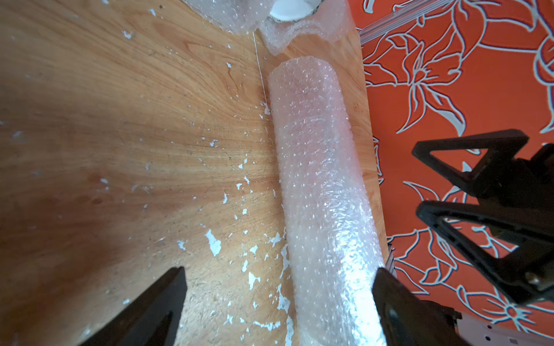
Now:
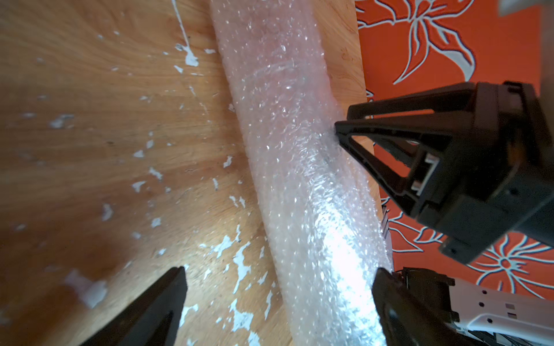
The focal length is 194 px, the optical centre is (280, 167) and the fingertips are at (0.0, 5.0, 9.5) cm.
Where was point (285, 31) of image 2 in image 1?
[319, 96]
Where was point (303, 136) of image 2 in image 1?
[325, 169]
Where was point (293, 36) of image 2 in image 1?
[324, 100]
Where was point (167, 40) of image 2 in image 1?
[257, 99]
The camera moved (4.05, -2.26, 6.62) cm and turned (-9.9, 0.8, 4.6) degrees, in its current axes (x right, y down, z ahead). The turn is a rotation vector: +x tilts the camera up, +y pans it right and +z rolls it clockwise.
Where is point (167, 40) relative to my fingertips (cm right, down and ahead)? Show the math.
Same point in image 1: (257, 99)
Lens distortion: small
Without the rotation = (257, 99) rotated by (9.9, -0.8, -4.6) degrees = (245, 61)
Shift in x = 245 - 167 = 78 px
Pixels from centre = 245 - 280 = -35 px
Depth = (focal length · move right - pixels from centre · move ahead) / shift = (194 · 4.05 - (-35) · 6.62) / 78 = (785.7 - (-231.7)) / 78 = 1017.4 / 78 = 13.0 cm
Right of the camera ≈ -7.6 cm
Down from the camera ≈ -8.0 cm
Offset = (right, down, depth) - fingertips = (-7.6, -8.0, 13.0) - (0.0, 5.0, 9.5) = (-7.6, -13.0, 3.5) cm
Is that point where the fingertips would close? no
